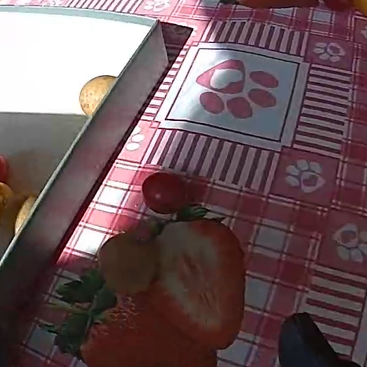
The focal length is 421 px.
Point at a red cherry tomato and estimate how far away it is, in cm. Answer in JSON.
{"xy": [164, 191], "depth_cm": 18.7}
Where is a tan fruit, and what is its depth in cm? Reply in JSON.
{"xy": [128, 264], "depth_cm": 17.1}
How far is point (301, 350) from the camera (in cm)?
9.3
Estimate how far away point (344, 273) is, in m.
0.162
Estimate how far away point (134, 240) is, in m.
0.174
